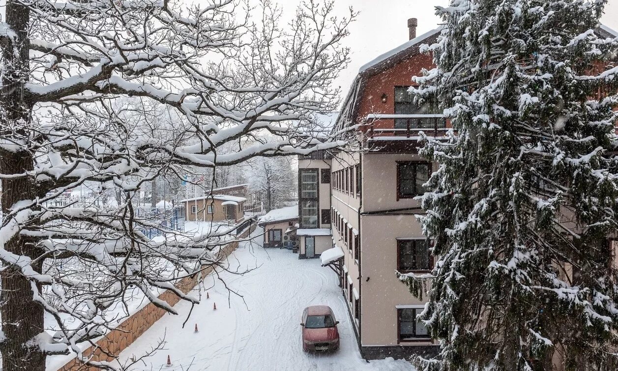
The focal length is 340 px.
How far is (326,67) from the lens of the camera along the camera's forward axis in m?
5.85

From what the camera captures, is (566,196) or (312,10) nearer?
(312,10)

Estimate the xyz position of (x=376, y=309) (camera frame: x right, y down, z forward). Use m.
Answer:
(2.59, 4.73, 13.11)

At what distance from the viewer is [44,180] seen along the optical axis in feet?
15.1

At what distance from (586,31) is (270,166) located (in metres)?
43.1

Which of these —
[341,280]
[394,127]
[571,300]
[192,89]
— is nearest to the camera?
[192,89]

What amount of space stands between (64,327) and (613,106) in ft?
31.6

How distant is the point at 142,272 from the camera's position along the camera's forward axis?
437cm

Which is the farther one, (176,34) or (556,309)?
(556,309)

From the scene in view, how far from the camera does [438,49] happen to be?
8281 millimetres

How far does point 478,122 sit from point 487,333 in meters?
4.48

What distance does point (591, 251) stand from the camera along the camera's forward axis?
23.2 ft

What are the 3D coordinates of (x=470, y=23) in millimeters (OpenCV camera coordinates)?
(3353, -3358, 7148)

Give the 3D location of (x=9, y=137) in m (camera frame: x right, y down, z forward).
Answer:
(-3.64, -0.58, 4.18)

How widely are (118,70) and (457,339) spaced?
8.02 metres

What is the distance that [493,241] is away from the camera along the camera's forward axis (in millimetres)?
7082

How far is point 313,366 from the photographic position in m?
12.4

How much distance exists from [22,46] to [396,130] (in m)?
10.1

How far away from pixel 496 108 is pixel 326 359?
10609mm

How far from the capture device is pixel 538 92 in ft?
20.8

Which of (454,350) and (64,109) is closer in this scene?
(64,109)

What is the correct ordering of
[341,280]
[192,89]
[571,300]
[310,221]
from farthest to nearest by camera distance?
[310,221]
[341,280]
[571,300]
[192,89]

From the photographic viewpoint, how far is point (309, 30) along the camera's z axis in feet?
19.4
